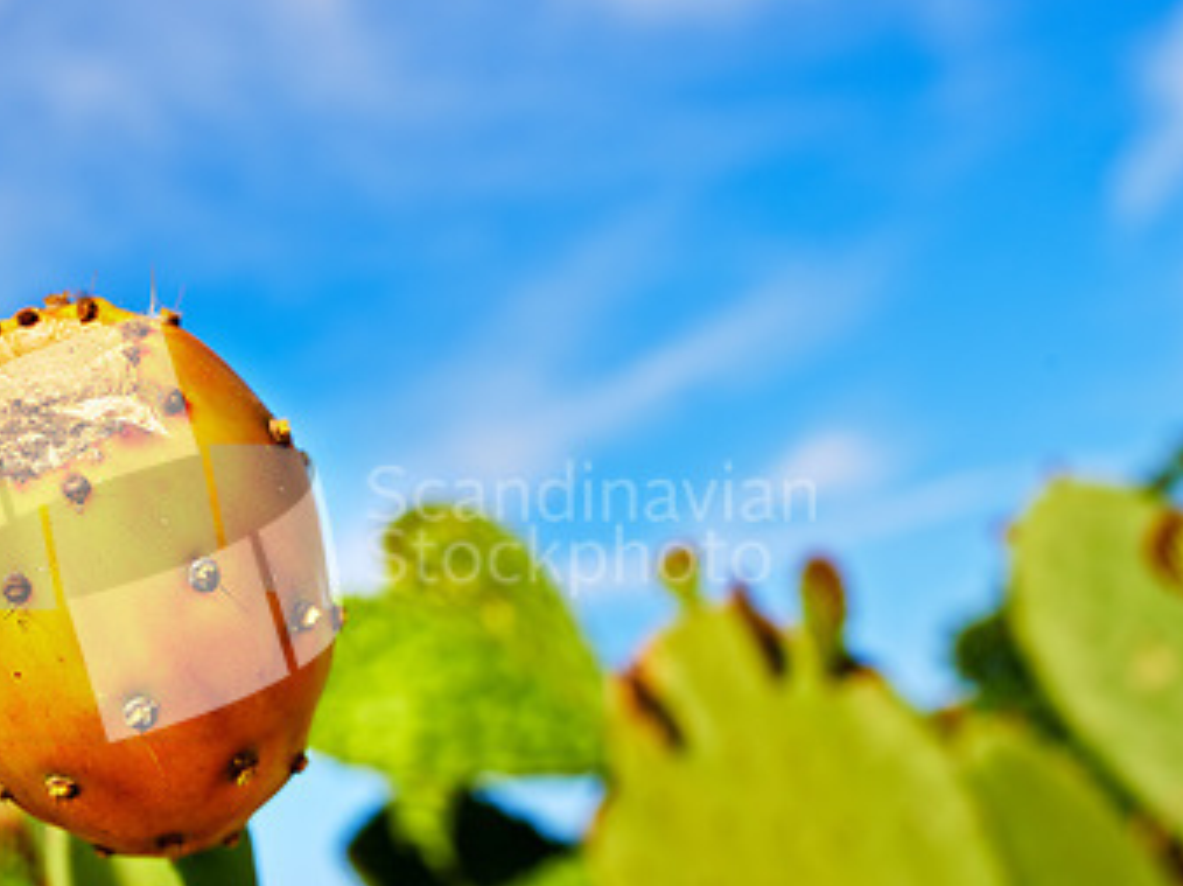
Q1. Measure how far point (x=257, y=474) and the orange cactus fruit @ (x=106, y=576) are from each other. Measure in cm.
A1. 2.3

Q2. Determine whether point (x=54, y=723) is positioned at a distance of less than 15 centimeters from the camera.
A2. No.

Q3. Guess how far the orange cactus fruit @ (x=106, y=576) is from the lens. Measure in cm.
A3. 24.4

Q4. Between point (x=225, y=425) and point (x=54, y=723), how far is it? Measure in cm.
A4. 4.3

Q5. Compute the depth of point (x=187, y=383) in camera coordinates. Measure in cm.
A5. 24.8

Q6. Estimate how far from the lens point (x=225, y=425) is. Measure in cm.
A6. 24.9

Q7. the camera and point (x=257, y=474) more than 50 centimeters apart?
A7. No.

